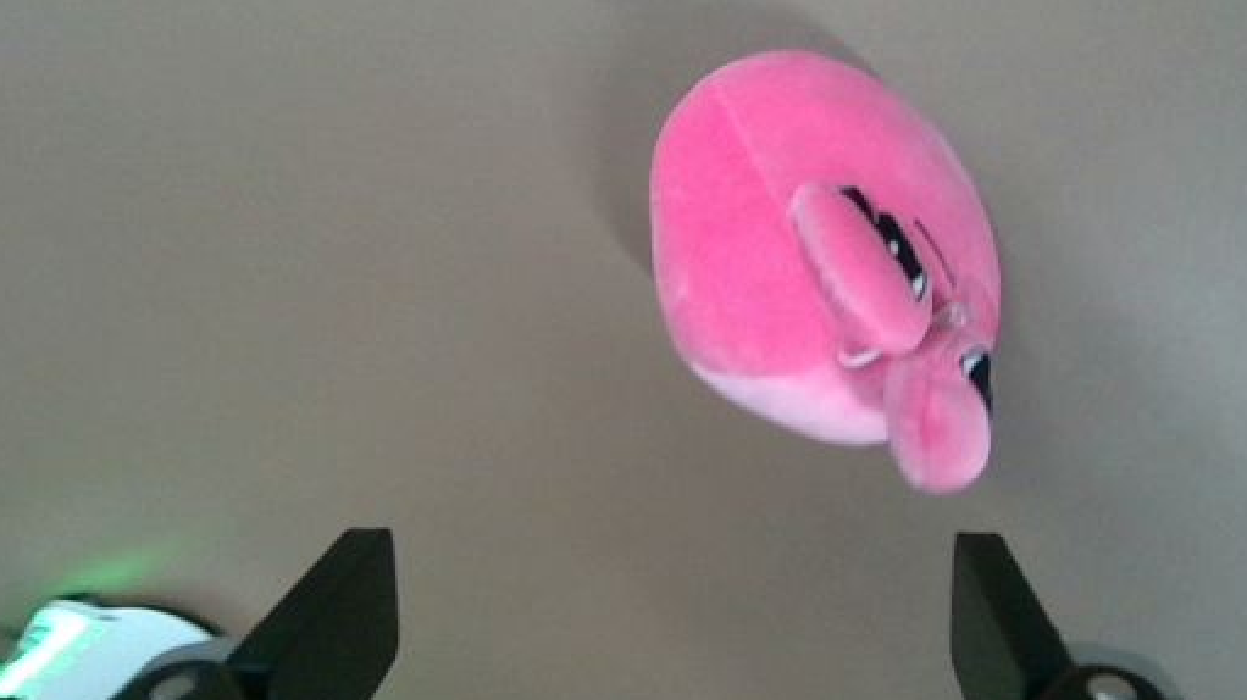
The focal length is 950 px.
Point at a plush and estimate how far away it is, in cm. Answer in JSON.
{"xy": [821, 235], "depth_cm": 30.6}
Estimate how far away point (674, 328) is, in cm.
40.4
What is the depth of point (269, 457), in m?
0.565
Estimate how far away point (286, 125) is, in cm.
50.7
